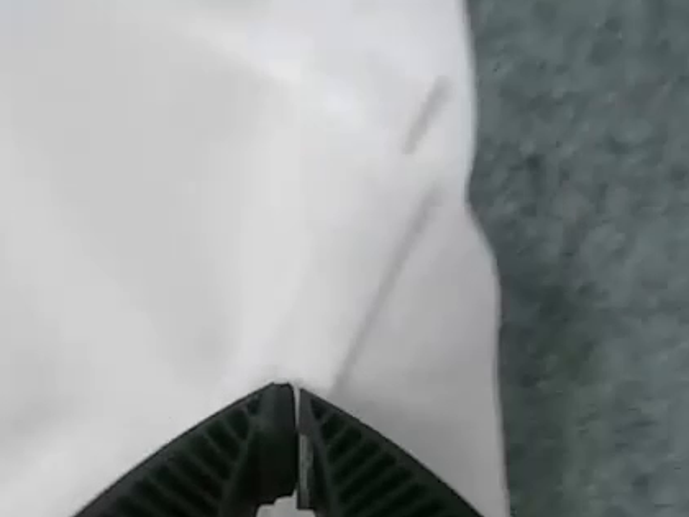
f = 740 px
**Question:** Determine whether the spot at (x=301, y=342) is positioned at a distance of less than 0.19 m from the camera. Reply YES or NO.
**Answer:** YES.

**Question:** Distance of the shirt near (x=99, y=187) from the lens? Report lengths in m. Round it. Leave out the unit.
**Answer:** 0.13

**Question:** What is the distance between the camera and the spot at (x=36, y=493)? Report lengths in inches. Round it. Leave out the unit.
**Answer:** 5

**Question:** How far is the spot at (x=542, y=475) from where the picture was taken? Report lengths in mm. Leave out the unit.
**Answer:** 168

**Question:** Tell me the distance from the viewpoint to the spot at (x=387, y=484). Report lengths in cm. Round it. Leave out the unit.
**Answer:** 10

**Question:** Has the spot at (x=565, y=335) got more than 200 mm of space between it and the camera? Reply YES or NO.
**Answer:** NO.

